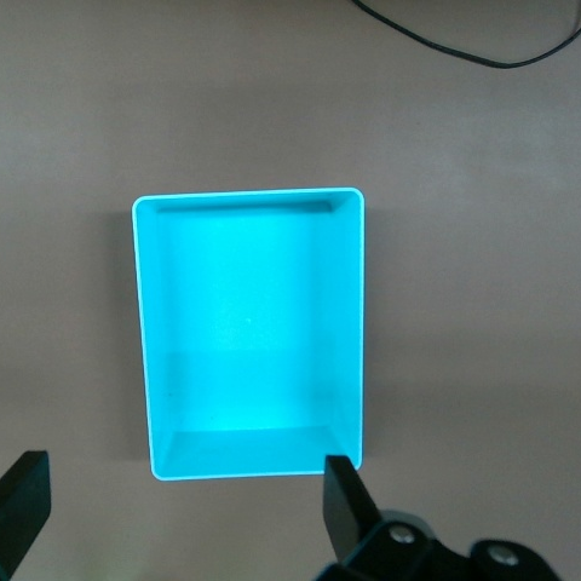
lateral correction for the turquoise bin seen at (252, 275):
right
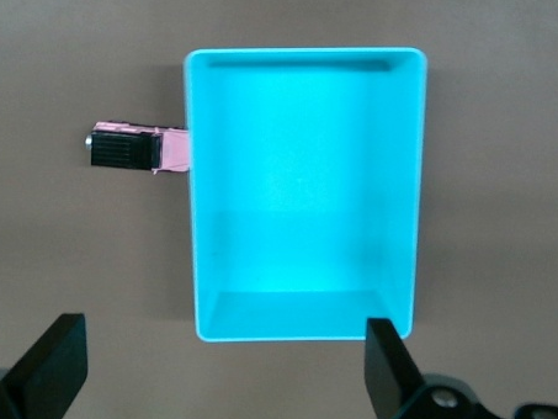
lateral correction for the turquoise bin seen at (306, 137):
right
